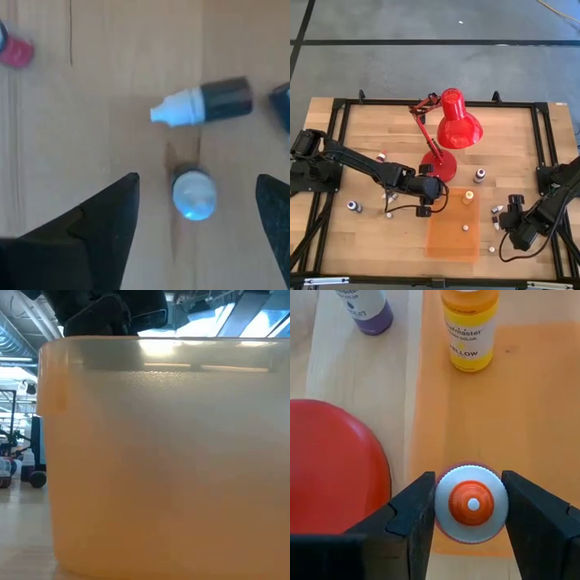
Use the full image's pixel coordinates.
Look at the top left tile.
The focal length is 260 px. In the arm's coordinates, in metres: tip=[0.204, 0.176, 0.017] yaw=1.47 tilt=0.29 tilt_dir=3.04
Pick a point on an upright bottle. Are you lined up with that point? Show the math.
Upright bottle: pixel (194, 193)
Spot straight below the gripper: (201, 189)
Offset right in the image ≈ -0.003 m
Offset up in the image ≈ 0.000 m
Image right, in the arm's axes = (cos(yaw), sin(yaw)) = (cos(1.47), sin(1.47)) = (0.101, 0.995)
Image up, in the arm's axes = (-sin(yaw), cos(yaw)) = (-0.995, 0.101)
Move = offset right × image right + offset up × image up = -0.003 × (0.101, 0.995) + 0.000 × (-0.995, 0.101) = (0.000, -0.003) m
New position = tip + move = (0.204, 0.176) + (0.000, -0.003) = (0.204, 0.173) m
Length of the move = √(0.000² + (-0.003)²) = 0.003 m
Lined up (within 0.02 m)? 0.003 < 0.02, so yes
